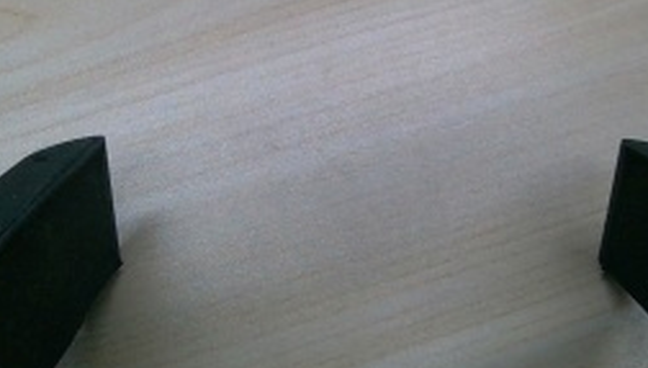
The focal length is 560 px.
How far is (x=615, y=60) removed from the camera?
15.7 centimetres

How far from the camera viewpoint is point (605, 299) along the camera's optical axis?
0.395 ft

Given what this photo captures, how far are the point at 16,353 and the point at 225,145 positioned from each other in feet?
0.248

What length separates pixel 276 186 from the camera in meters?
0.134

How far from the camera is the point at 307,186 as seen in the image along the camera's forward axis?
0.134m

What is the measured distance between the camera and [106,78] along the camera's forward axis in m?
0.144

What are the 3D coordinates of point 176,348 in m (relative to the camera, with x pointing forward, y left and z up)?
(0.119, 0.031, -0.034)

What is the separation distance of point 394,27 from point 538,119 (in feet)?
0.154

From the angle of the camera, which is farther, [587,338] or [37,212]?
[587,338]

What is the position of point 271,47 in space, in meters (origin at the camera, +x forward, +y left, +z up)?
(0.151, 0.015, 0.038)

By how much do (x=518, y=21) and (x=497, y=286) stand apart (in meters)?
0.081

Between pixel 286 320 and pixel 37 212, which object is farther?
pixel 286 320

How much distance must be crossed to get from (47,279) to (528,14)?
146 mm

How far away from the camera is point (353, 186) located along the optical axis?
0.442 feet

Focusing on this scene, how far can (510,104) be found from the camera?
150mm

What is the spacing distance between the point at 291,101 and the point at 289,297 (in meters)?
0.050

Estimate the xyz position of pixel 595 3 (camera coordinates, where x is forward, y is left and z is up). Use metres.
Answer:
(0.166, -0.082, 0.055)

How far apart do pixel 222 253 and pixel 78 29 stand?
7.8 centimetres

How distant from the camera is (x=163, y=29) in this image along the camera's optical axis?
5.97 inches

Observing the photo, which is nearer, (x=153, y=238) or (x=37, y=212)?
(x=37, y=212)

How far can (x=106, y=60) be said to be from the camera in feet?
0.481
